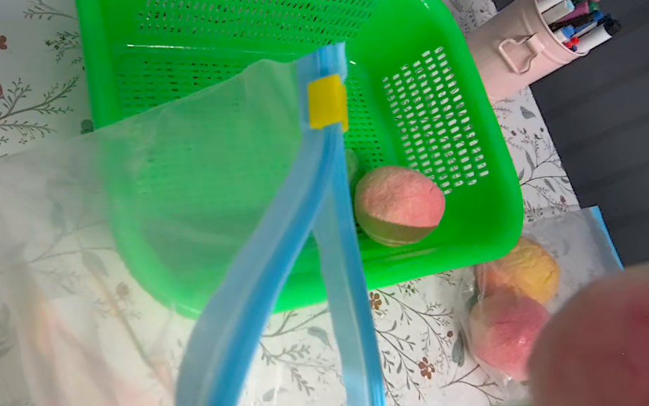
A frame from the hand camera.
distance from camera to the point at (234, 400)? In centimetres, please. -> Roughly 8 cm
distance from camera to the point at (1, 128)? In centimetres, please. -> Roughly 29 cm
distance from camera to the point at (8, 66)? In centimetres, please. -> Roughly 30 cm
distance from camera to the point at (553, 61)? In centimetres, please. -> Roughly 61 cm
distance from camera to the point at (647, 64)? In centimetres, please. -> Roughly 74 cm
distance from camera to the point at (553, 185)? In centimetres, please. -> Roughly 72 cm
